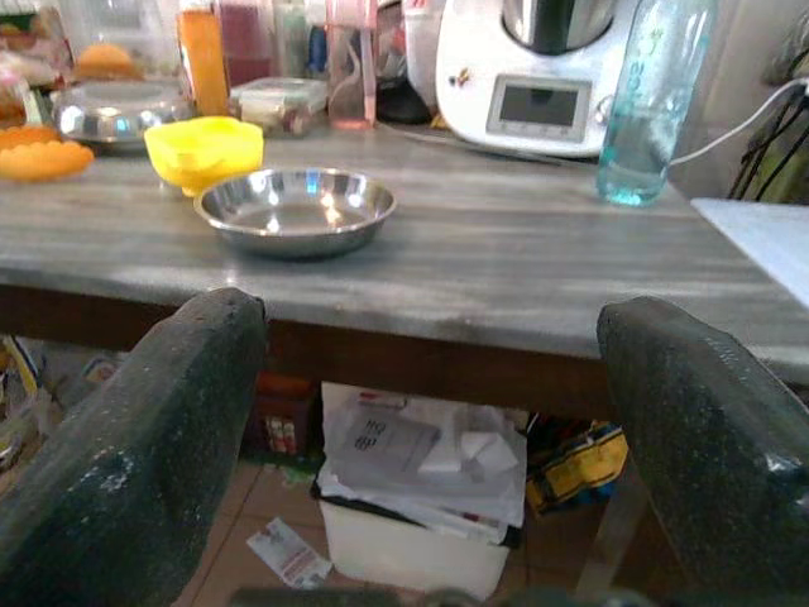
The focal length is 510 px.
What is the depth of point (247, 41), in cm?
80.0
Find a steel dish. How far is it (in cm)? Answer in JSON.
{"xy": [296, 209], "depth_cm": 43.6}
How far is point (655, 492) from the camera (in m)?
0.08
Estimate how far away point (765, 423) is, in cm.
6.1
